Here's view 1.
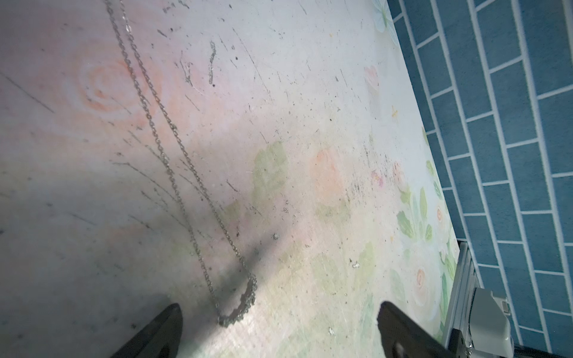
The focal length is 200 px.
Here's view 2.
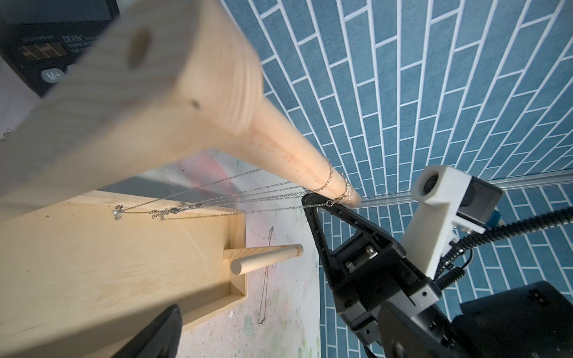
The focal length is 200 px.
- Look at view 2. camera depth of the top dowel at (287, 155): 7.0 centimetres.
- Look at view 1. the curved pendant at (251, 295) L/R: Left.
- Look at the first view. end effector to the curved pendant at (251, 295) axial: 2.0 centimetres.
